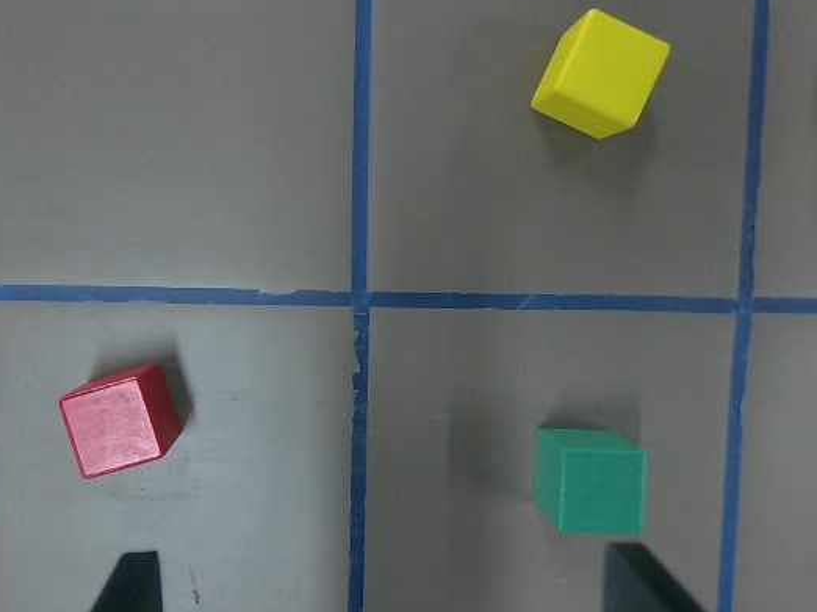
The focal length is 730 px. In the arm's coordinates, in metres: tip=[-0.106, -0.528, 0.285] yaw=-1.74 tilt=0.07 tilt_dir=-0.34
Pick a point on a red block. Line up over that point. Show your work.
Red block: pixel (122, 424)
Where the gripper would land: (338, 373)
Offset right in the picture ≈ -0.124 m
Offset up in the picture ≈ -0.019 m
Picture right, in the arm's axes = (cos(yaw), sin(yaw)) = (cos(-1.74), sin(-1.74)) = (-0.168, -0.986)
Picture up, in the arm's axes = (-sin(yaw), cos(yaw)) = (0.986, -0.168)
Move = offset right × picture right + offset up × picture up = -0.124 × (-0.168, -0.986) + (-0.019) × (0.986, -0.168) = (0.002, 0.125) m
New position = tip + move = (-0.106, -0.528) + (0.002, 0.125) = (-0.104, -0.403) m
Length of the move = √(0.002² + 0.125²) = 0.125 m
Lined up before the move (within 0.02 m)? 0.125 ≥ 0.02, so no
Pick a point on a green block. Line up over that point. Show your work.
Green block: pixel (589, 468)
Where the gripper would land: (338, 373)
Offset right in the picture ≈ 0.141 m
Offset up in the picture ≈ -0.051 m
Picture right, in the arm's axes = (cos(yaw), sin(yaw)) = (cos(-1.74), sin(-1.74)) = (-0.168, -0.986)
Picture up, in the arm's axes = (-sin(yaw), cos(yaw)) = (0.986, -0.168)
Move = offset right × picture right + offset up × picture up = 0.141 × (-0.168, -0.986) + (-0.051) × (0.986, -0.168) = (-0.074, -0.130) m
New position = tip + move = (-0.106, -0.528) + (-0.074, -0.130) = (-0.180, -0.658) m
Length of the move = √((-0.074)² + (-0.130)²) = 0.150 m
Lined up before the move (within 0.02 m)? 0.150 ≥ 0.02, so no
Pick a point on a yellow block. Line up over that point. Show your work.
Yellow block: pixel (606, 64)
Where the gripper would land: (338, 373)
Offset right in the picture ≈ 0.149 m
Offset up in the picture ≈ 0.176 m
Picture right, in the arm's axes = (cos(yaw), sin(yaw)) = (cos(-1.74), sin(-1.74)) = (-0.168, -0.986)
Picture up, in the arm's axes = (-sin(yaw), cos(yaw)) = (0.986, -0.168)
Move = offset right × picture right + offset up × picture up = 0.149 × (-0.168, -0.986) + 0.176 × (0.986, -0.168) = (0.149, -0.176) m
New position = tip + move = (-0.106, -0.528) + (0.149, -0.176) = (0.043, -0.704) m
Length of the move = √(0.149² + (-0.176)²) = 0.231 m
Lined up before the move (within 0.02 m)? 0.231 ≥ 0.02, so no
